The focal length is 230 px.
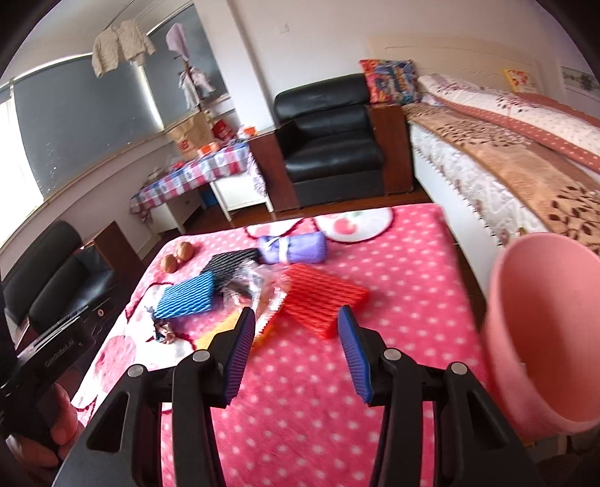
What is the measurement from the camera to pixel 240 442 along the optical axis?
14.0cm

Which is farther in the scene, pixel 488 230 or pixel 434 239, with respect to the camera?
pixel 488 230

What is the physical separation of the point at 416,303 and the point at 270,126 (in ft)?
6.22

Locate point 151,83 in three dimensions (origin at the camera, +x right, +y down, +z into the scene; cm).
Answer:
(-160.2, -186.3, 159.6)

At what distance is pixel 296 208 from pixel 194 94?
1.36 m

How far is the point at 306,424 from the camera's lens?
0.14 meters

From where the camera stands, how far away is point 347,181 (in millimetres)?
1274

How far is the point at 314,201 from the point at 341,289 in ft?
4.11

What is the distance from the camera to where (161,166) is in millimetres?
1977

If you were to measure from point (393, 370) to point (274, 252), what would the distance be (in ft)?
0.80

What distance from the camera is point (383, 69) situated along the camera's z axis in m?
1.13

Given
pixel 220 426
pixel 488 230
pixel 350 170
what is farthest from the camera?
pixel 350 170

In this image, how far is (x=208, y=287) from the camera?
272mm

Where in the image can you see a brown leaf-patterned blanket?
(525,169)

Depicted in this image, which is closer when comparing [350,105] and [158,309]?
[158,309]

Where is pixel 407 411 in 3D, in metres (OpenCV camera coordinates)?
(0.030, 0.044, 0.048)

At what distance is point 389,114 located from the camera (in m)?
0.99

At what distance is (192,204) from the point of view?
1985mm

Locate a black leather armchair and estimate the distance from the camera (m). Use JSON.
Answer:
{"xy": [334, 142], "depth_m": 1.267}
